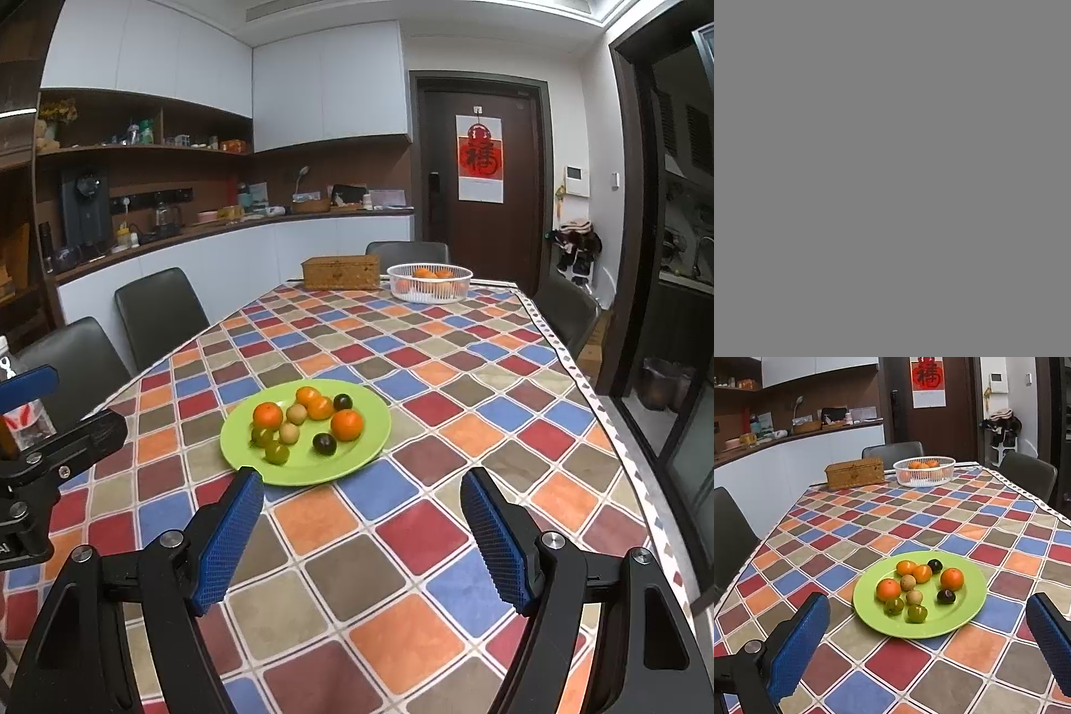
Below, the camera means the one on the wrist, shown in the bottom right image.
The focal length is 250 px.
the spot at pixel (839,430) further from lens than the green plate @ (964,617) yes
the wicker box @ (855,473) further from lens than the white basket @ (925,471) yes
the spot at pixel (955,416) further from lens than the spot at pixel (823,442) yes
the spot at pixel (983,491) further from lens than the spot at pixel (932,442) no
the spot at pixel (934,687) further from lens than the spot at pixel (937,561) no
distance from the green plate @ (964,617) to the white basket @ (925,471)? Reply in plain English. They're about 67.2 cm apart.
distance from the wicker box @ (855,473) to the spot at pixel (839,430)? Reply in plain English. Straight line: 108.4 cm.
